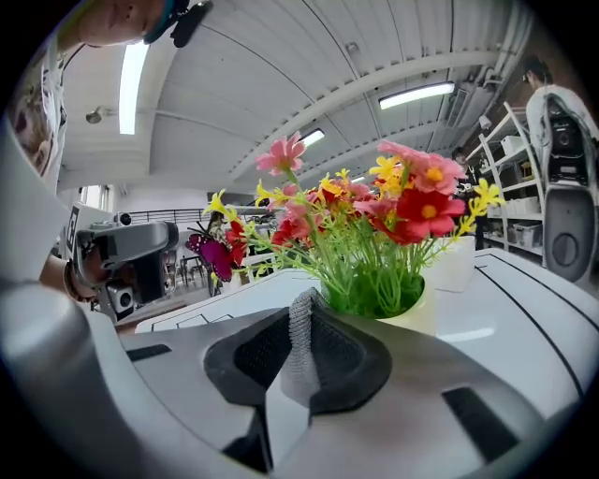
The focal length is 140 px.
If I'm looking through this camera, how far away is pixel [373, 115]? No need to be exact.
2.1 metres.
If I'm looking through this camera, how far away is pixel [304, 279]? No need to be exact.
0.5 metres.
If I'm looking through this camera, how far away is pixel [256, 288]? No need to be exact.
0.5 metres.
If I'm looking through this camera, how far away is pixel [280, 131]? No need to be exact.
2.2 metres.
If I'm looking through this camera, how far away is pixel [192, 149]? No need to be exact.
2.0 metres.
If I'm looking through this camera, how far away is pixel [264, 117]? No need to be exact.
1.9 metres.
What's the depth to pixel [226, 140]? No need to be exact.
2.2 metres.
